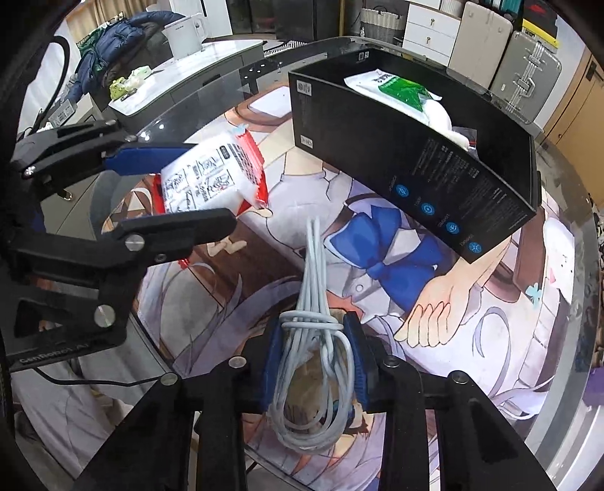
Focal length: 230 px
Which is at less depth: the spot at pixel (392, 309) or the spot at pixel (305, 295)? Answer in a sentence.
Answer:
That's the spot at pixel (305, 295).
Measured from the camera, is the spot at pixel (321, 340) farther than the spot at pixel (262, 138)? Write 1 for yes and 0 for no.
Answer:
0
Depth estimate for the spot at pixel (416, 145), please. In inches, please. Tell me briefly.
Answer:
Depth: 4.3 inches.
Guess how far the spot at pixel (383, 145) is from the lens. In inches, please. Answer in a sentence.
Answer:
It's about 4.9 inches away.
Is distance camera to the spot at pixel (281, 271) smaller than 2.5 inches? Write 1 for yes and 0 for no.
Answer:
0
